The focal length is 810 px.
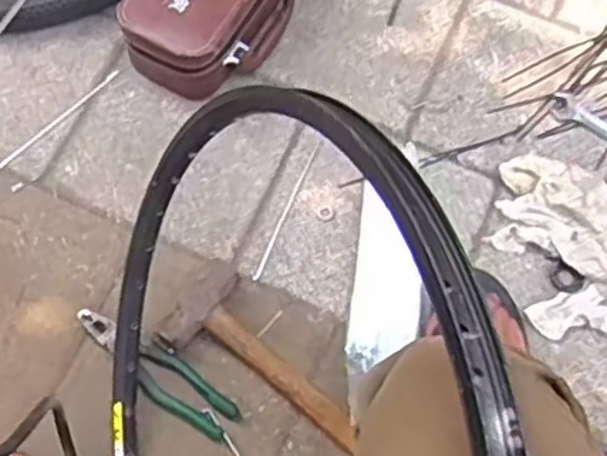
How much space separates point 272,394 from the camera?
0.880m

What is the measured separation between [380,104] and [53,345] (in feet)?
1.582

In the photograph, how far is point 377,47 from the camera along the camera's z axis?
102.5 cm

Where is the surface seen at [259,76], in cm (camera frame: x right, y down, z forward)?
(-5.6, -18.7, 99.6)

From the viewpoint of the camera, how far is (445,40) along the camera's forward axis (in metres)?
1.028

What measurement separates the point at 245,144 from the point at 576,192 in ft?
1.263

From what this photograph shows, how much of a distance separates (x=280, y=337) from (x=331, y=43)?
0.381m

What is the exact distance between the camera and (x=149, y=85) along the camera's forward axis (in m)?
0.992

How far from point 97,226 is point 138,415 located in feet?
0.729

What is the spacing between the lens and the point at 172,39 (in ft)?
2.990

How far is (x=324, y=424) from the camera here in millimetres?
863

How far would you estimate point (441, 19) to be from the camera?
40.88 inches

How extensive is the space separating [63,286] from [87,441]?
0.566 feet

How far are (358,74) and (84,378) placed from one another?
1.609ft

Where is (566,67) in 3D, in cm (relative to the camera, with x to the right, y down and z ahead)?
(32.3, -19.9, 103.0)

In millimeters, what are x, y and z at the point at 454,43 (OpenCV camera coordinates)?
(186, -231, 1029)

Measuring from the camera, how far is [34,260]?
2.975ft

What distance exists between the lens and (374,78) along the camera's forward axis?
101.6 cm
